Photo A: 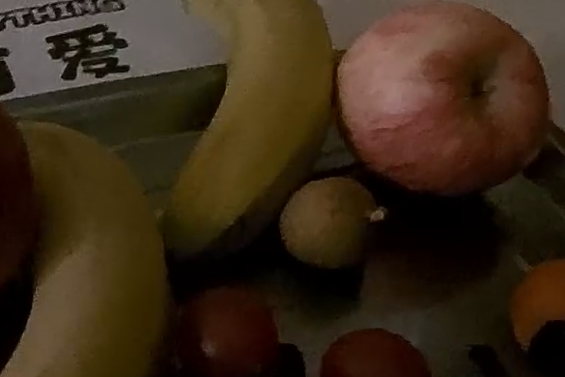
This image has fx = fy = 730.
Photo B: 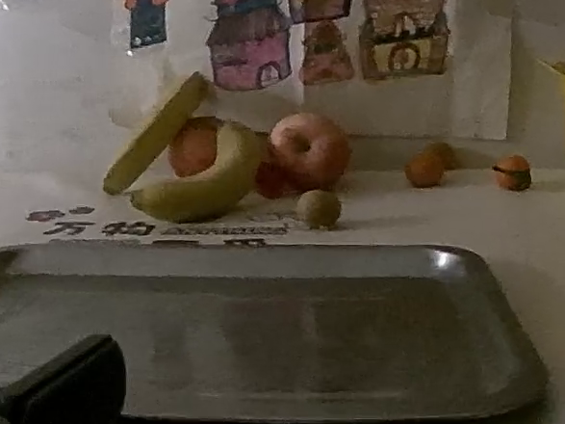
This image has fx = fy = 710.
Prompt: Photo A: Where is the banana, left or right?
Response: left

